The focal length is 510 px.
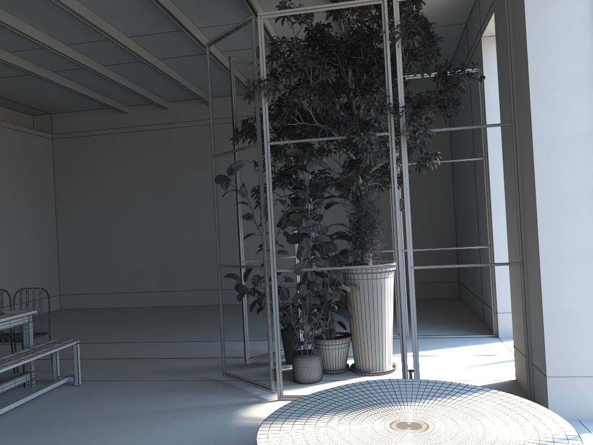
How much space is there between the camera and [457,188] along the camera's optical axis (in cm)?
928

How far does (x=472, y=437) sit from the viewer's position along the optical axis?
8.64 ft

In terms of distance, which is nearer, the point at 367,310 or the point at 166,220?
the point at 367,310

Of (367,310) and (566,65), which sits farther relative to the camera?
(367,310)

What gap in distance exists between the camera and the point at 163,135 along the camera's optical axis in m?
10.9

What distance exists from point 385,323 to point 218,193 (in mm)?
6335

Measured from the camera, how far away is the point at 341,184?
4.66 m

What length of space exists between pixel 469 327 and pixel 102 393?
15.8 ft

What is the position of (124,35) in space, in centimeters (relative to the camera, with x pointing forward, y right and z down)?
(715, -240, -261)

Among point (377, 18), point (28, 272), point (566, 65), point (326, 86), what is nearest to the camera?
point (566, 65)

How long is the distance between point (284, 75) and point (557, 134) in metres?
2.60

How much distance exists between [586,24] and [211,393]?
4.32 metres

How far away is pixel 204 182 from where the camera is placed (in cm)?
1076

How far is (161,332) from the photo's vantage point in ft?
26.0

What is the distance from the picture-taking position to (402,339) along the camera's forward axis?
4.31m

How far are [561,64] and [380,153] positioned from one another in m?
1.48

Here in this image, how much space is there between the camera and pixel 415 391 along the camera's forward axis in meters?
3.39

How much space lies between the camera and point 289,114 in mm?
4491

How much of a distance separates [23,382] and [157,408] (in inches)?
67.9

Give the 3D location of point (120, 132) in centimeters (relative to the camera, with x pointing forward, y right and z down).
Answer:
(1109, -381, -195)

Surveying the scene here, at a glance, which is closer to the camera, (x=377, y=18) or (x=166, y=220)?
(x=377, y=18)

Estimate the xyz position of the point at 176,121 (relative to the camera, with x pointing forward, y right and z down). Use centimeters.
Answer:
(1087, -253, -214)

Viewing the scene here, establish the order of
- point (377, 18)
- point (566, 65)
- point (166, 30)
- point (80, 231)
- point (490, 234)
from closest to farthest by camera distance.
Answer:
point (566, 65), point (377, 18), point (490, 234), point (166, 30), point (80, 231)
